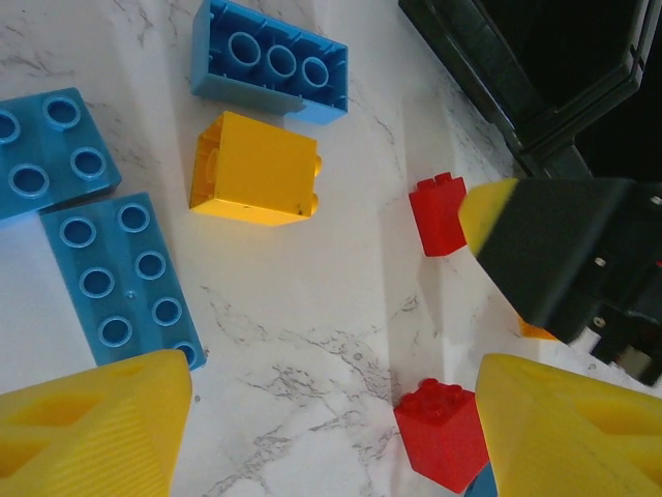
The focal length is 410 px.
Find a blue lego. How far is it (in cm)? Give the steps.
Location: (56, 161)
Endpoints: (36, 95), (62, 204)
Span in the image = sqrt((62 - 36)**2 + (204 - 95)**2) = 112 px
Physical span ~ 3.2 cm
Distance from the camera = focal length * physical span / span in the image = 410 * 3.2 / 112 = 11.7 cm
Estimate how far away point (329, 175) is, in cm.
20.1
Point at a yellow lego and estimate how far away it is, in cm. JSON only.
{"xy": [256, 171], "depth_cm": 14.4}
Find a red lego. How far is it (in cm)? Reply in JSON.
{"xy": [438, 419], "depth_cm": 19.6}
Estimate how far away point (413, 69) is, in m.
0.239
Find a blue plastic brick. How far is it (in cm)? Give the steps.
Location: (256, 61)
Endpoints: (192, 43), (346, 80)
Span in the image = sqrt((346 - 192)**2 + (80 - 43)**2) = 158 px
Physical span ~ 6.6 cm
Distance from the camera = focal length * physical span / span in the image = 410 * 6.6 / 158 = 17.1 cm
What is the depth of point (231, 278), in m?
0.170
